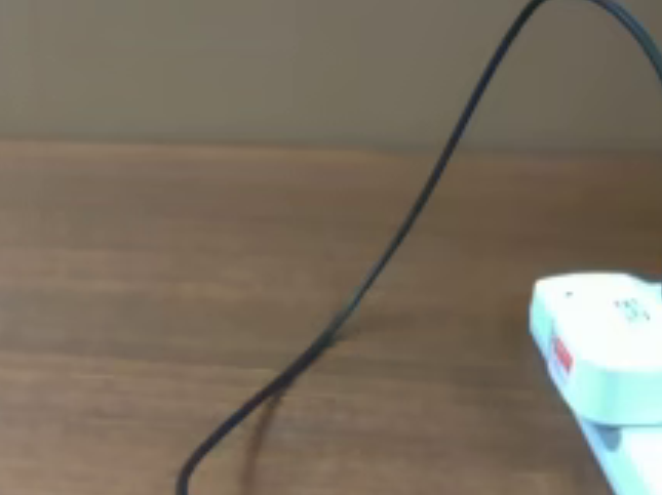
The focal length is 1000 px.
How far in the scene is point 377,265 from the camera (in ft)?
1.68

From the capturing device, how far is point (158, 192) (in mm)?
586

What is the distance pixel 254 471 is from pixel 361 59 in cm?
31.7

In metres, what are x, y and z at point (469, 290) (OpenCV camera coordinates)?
(0.066, 0.020, 0.494)

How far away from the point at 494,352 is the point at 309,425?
96 millimetres

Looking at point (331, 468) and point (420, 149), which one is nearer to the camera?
point (331, 468)

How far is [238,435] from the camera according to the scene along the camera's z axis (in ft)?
1.31

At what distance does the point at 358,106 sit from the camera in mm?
636

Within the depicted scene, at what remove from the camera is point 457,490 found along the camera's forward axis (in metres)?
0.37

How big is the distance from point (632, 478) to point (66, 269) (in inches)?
11.37

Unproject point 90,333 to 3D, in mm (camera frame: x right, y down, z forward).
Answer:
(-111, 39, 457)

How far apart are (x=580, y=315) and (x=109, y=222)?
0.28 metres

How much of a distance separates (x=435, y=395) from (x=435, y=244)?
128mm

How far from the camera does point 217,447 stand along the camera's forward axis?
391 mm

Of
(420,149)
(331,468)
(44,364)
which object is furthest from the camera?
(420,149)

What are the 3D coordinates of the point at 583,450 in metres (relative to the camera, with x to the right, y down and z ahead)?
(0.095, 0.076, 0.394)

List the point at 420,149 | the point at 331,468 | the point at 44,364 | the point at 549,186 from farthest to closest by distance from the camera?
the point at 420,149 → the point at 549,186 → the point at 44,364 → the point at 331,468

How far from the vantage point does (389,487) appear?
1.229 ft

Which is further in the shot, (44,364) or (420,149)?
(420,149)

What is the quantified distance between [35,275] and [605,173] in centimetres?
33.8

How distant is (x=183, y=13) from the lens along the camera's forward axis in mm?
610

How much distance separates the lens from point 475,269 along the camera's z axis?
20.13 inches
